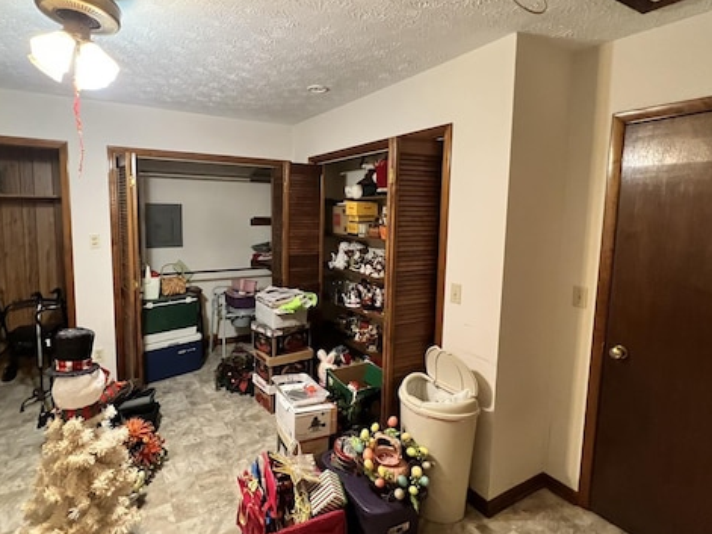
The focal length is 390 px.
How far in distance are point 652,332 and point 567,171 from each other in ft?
2.89

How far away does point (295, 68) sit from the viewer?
2251mm

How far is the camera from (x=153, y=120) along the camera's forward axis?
3001 millimetres

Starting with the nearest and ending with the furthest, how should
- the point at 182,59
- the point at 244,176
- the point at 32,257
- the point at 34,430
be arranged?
the point at 182,59
the point at 34,430
the point at 32,257
the point at 244,176

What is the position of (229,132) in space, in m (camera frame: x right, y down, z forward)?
(-1.18, -1.23, 3.38)

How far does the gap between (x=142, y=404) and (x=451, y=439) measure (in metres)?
2.02

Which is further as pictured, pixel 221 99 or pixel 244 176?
pixel 244 176

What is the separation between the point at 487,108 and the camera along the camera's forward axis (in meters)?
2.04

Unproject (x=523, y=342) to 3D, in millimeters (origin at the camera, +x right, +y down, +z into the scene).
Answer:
(855, 390, 2183)

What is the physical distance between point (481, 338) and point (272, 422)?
168cm

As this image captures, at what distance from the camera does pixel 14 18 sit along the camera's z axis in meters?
1.50

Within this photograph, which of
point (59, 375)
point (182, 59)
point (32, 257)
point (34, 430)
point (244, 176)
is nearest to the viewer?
point (59, 375)

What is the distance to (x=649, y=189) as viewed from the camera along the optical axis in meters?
1.99

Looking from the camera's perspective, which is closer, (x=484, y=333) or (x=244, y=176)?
(x=484, y=333)

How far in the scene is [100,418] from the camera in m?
1.69

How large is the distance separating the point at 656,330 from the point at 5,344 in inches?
187

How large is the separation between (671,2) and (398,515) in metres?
2.41

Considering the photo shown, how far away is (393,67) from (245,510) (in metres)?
2.45

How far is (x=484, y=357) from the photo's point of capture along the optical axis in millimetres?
2126

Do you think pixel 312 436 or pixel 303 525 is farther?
pixel 312 436

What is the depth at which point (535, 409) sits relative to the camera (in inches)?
91.6

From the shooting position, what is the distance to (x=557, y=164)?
2.19 metres

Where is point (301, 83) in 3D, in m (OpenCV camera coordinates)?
(-0.38, -1.23, 2.53)
